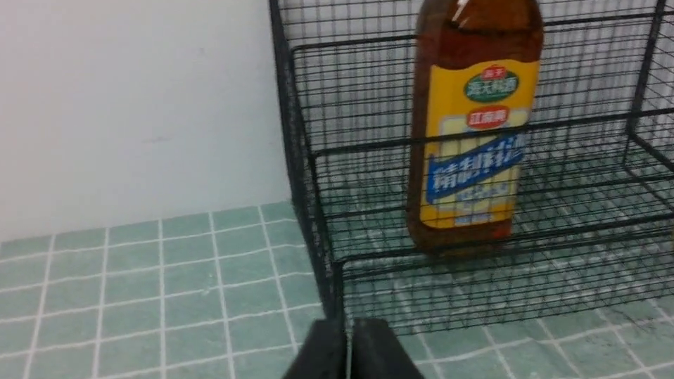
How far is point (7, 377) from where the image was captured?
449 mm

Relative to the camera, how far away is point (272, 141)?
1.954ft

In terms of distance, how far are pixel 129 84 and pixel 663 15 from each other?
49.3 centimetres

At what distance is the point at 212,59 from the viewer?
1.776 feet

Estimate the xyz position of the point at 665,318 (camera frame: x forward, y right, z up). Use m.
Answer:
(0.514, 0.266, -0.105)

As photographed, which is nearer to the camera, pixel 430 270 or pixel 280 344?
pixel 280 344

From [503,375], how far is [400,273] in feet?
0.418

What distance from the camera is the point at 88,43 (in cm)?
51.2

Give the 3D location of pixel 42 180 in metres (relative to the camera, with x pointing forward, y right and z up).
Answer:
(0.568, -0.262, 0.008)

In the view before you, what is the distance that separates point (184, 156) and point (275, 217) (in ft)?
0.341

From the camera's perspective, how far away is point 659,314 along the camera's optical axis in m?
0.517

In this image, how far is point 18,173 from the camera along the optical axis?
22.03 inches

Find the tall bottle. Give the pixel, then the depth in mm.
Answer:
(477,108), 425 mm

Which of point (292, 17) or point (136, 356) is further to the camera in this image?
point (292, 17)

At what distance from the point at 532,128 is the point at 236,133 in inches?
10.53

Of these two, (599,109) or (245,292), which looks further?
(599,109)

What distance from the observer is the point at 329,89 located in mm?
578

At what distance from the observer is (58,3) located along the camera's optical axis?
49.2 centimetres
